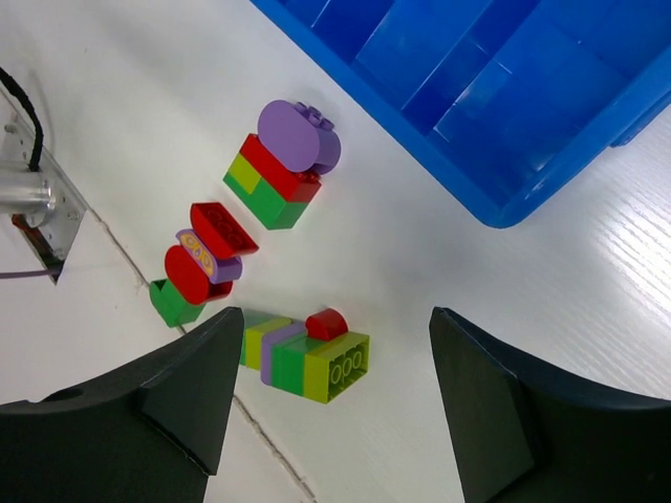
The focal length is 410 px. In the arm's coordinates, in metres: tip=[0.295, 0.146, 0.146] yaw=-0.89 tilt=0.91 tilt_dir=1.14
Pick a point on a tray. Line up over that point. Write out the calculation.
Tray: pixel (472, 94)
Spot straight below the gripper: (449, 273)
Error right in the image ≈ 0.015 m
Error up in the image ≈ 0.119 m
Image right, in the arm's axes = (cos(yaw), sin(yaw)) = (cos(-0.89), sin(-0.89)) = (0.629, -0.777)
Image up, in the arm's axes = (-sin(yaw), cos(yaw)) = (0.777, 0.629)
Move = error right * image right + error up * image up = 0.015 * (0.629, -0.777) + 0.119 * (0.777, 0.629) = (0.102, 0.063) m
Target = tip + move = (0.295, 0.146) + (0.102, 0.063) = (0.397, 0.209) m
Distance to move = sqrt(0.102^2 + 0.063^2) = 0.120 m
Lined up to begin with (within 0.02 m)? 0.120 >= 0.02, so no
